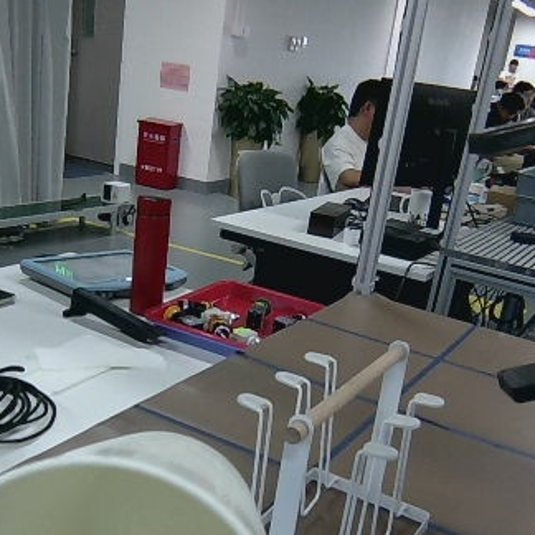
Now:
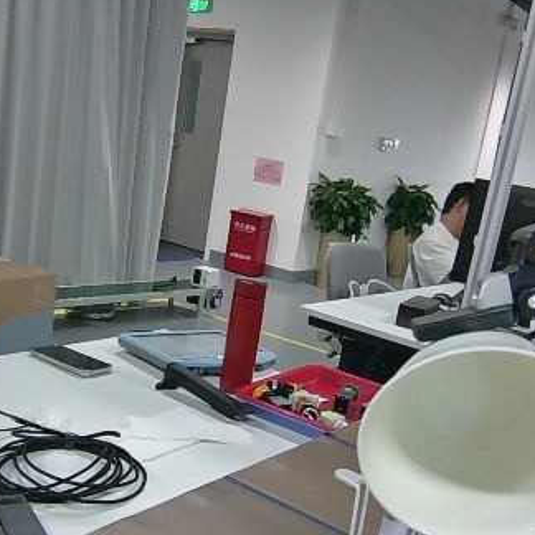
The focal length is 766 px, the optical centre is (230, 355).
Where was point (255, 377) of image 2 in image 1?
[165, 297]
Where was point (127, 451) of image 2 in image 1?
[34, 385]
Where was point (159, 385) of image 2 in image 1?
[66, 312]
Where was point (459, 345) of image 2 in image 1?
moved
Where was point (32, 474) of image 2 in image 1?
out of view
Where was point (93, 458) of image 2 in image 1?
out of view
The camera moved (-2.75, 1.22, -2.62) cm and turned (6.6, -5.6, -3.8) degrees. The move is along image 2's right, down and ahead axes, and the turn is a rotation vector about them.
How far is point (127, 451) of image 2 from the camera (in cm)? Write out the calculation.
In image 1: (34, 385)
Lens distortion: small
With the camera's turn undone = (34, 385) rotated by (-6.6, 5.6, 3.8) degrees = (106, 462)
Parallax in x = 106 - 127 = -21 px
Pixels from centre = 106 - 230 = -124 px
Depth = (focal length * move right - pixels from centre * move ahead) / parallax = (766 * (-2.75) - (-124) * (-2.62)) / (-21) = (-2106.5 - 324.88) / (-21) = -2431.38 / (-21) = 115.8 cm
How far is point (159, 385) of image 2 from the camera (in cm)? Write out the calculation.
In image 1: (66, 312)
Lens distortion: small
With the camera's turn undone = (66, 312) rotated by (-6.6, 5.6, 3.8) degrees = (143, 392)
Parallax in x = 143 - 159 = -16 px
Pixels from centre = 143 - 230 = -87 px
Depth = (focal length * move right - pixels from centre * move ahead) / parallax = (766 * (-2.75) - (-87) * (-2.62)) / (-16) = (-2106.5 - 227.94) / (-16) = -2334.44 / (-16) = 145.9 cm
